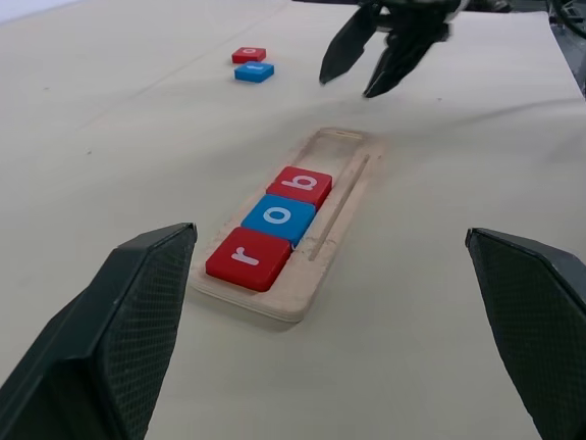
Given the spot at pixel <335, 48> and the spot at pixel <70, 321>, return the one closer to the camera.
The spot at pixel <70, 321>
depth from camera for the spot at pixel <211, 288>
0.192 m
Camera-wise, the spot at pixel <193, 183> or the spot at pixel <532, 115>, which is closer?
The spot at pixel <193, 183>
Calculate the distance from the spot at pixel <193, 183> to the spot at pixel <70, 321>.
0.217 m
